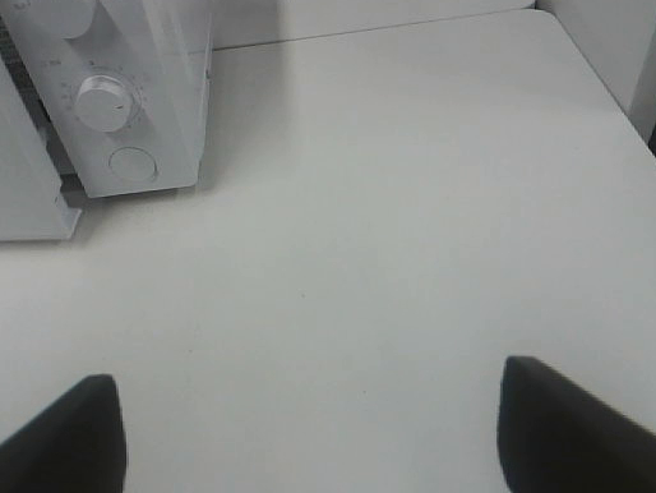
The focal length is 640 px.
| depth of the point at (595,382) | 38.6 cm |
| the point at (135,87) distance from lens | 43.7 cm |
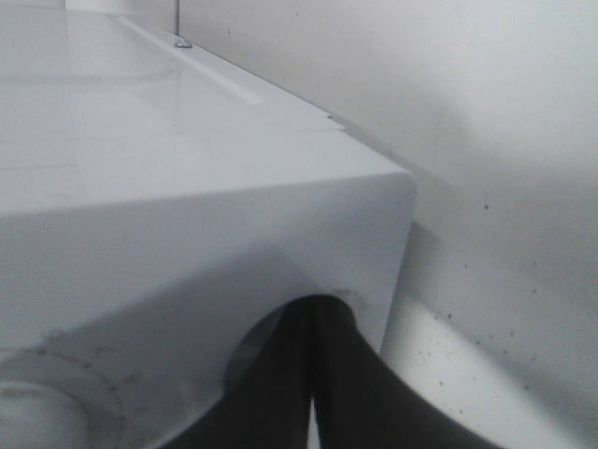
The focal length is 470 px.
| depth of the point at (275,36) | 19.6 cm |
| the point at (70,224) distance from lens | 7.3 cm |
